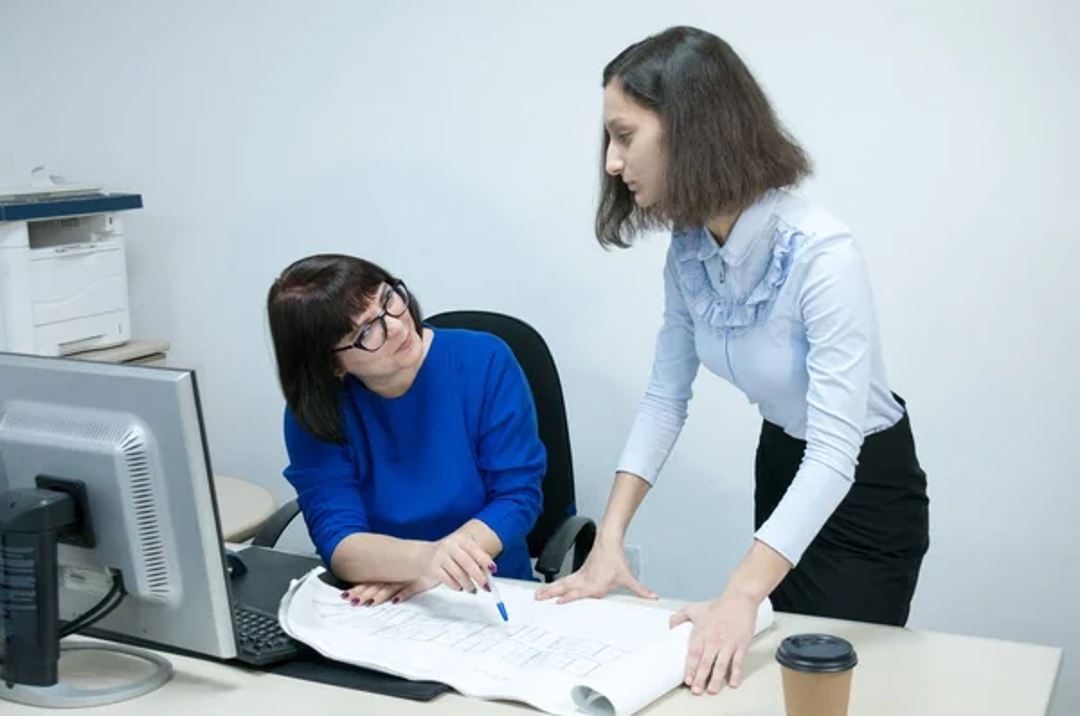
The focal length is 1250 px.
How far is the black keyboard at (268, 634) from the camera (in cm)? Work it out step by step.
Edges: (236, 646), (302, 647)
Real size ~ 8.6 cm
Size in the image = sqrt((302 - 236)**2 + (647 - 646)**2) = 66 px
Depth = focal length * real size / size in the image = 1250 * 8.6 / 66 = 162.9 cm
